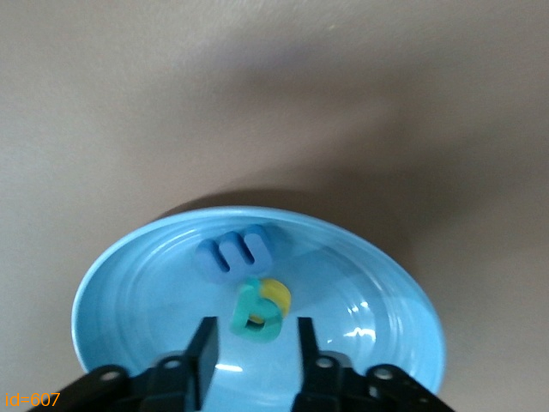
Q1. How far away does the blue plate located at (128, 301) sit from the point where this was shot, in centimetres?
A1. 18.5 cm

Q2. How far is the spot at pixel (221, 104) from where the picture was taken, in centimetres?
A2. 14.3 cm

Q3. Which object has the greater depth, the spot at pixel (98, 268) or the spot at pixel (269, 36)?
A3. the spot at pixel (98, 268)

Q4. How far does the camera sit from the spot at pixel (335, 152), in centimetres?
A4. 14.8 cm

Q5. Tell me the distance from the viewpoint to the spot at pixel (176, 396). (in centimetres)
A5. 9.1 cm

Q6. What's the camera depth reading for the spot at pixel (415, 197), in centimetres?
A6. 15.5 cm

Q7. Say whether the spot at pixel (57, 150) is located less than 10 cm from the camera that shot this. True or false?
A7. false

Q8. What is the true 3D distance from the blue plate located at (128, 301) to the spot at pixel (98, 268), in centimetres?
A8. 3.4 cm

